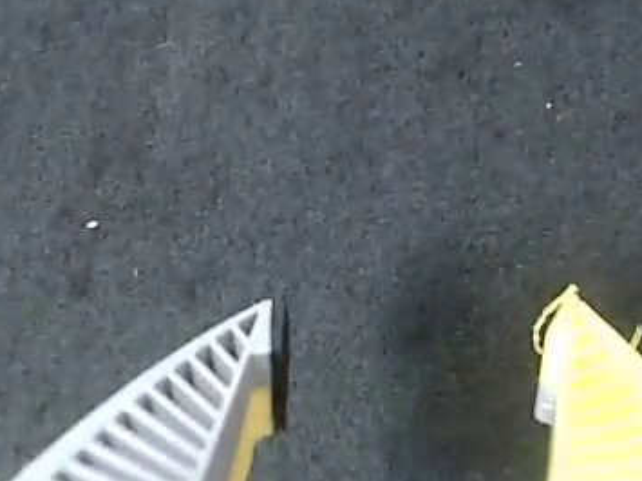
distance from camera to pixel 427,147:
0.151 metres.
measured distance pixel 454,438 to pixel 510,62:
0.068 metres.
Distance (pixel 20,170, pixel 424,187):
0.084 metres.
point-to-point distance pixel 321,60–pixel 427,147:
0.027 metres.
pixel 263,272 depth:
0.157 metres.
